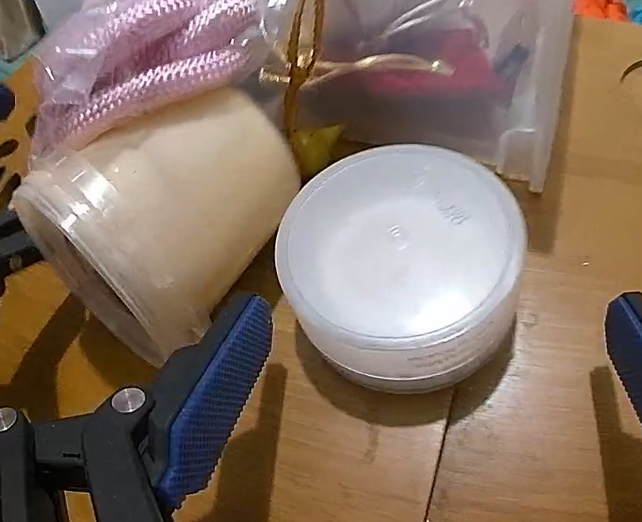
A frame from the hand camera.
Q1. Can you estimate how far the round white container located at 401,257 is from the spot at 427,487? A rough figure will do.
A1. Roughly 6 centimeters in a straight line.

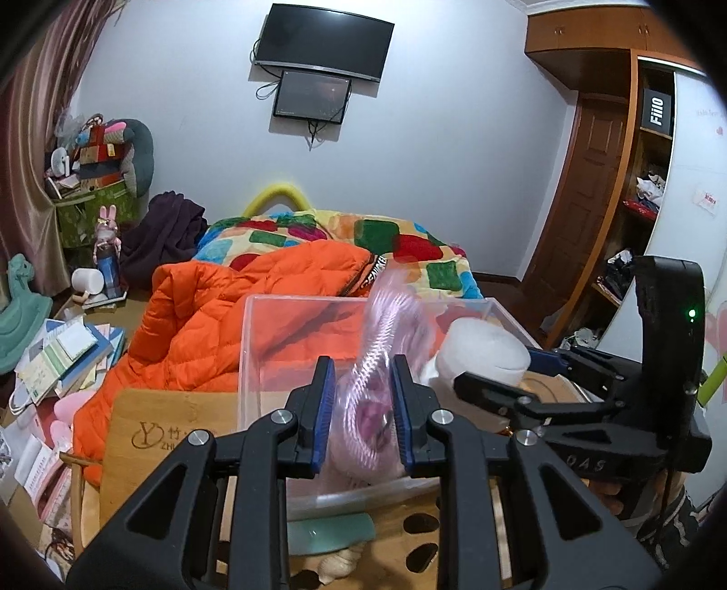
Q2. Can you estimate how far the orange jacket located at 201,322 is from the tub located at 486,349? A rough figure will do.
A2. Roughly 30 centimeters in a straight line.

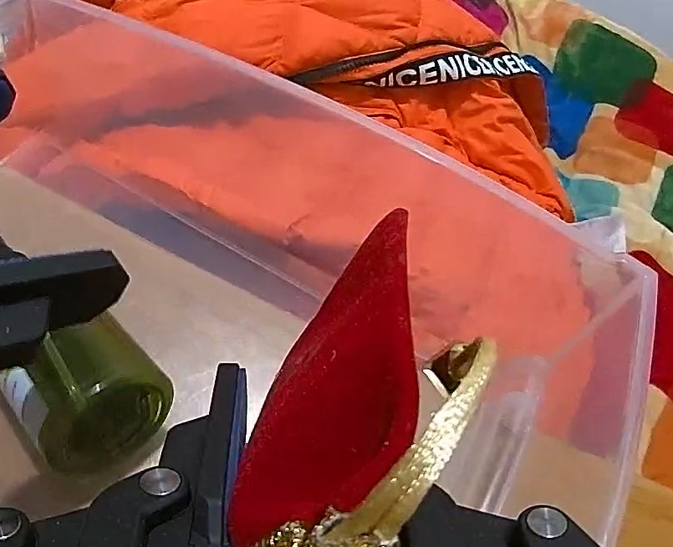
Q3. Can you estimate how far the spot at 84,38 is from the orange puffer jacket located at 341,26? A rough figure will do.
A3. Roughly 14 centimeters in a straight line.

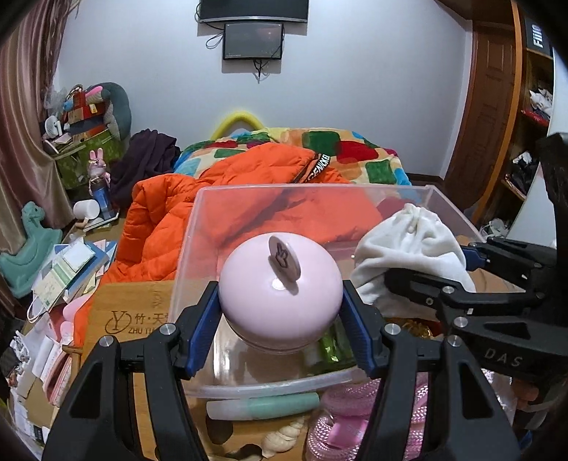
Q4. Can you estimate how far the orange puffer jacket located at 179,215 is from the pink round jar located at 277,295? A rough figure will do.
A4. Roughly 26 centimeters in a straight line.

